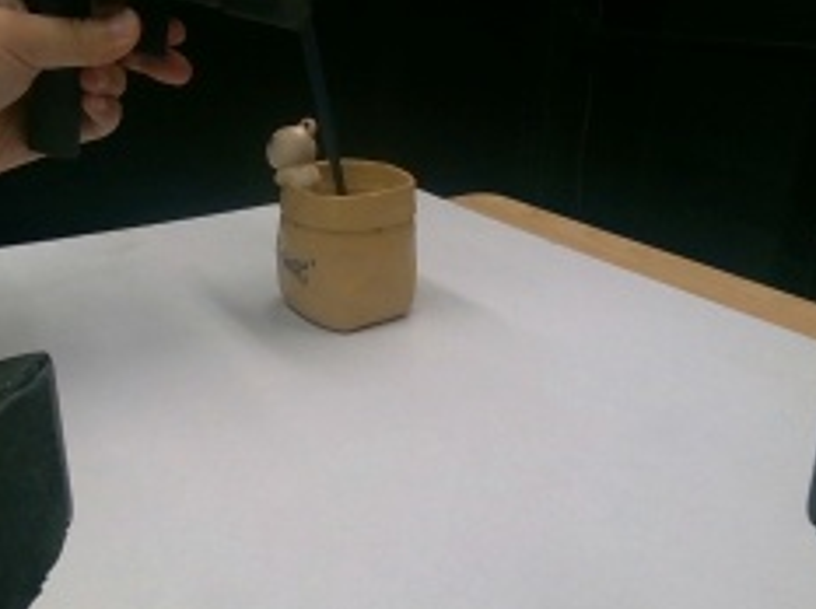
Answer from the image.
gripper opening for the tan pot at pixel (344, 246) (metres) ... 0.074
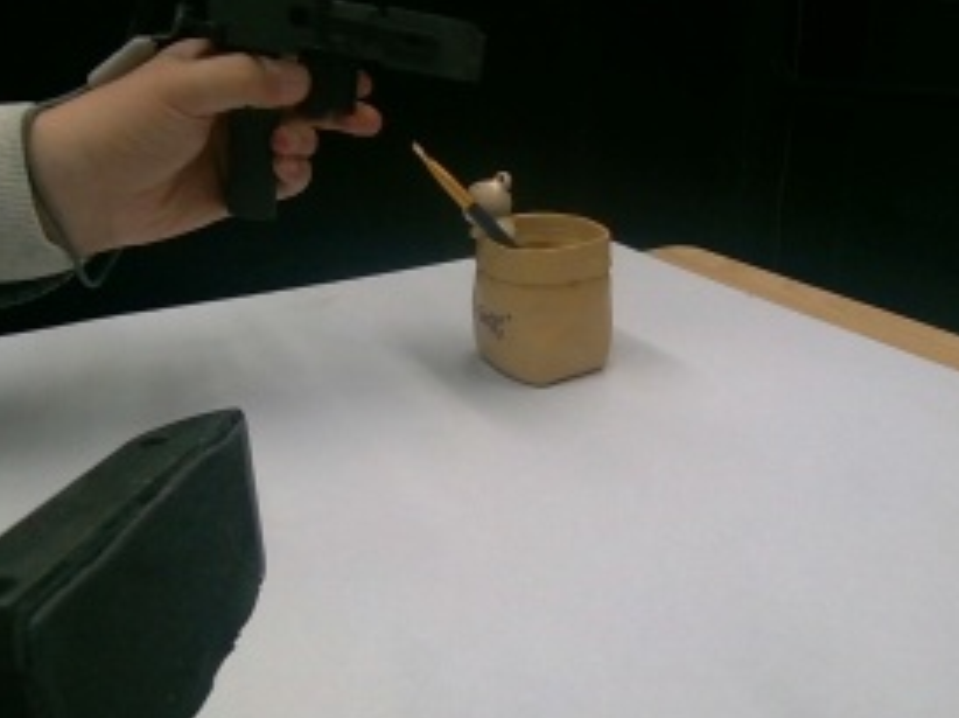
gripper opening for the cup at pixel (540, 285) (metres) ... 0.075
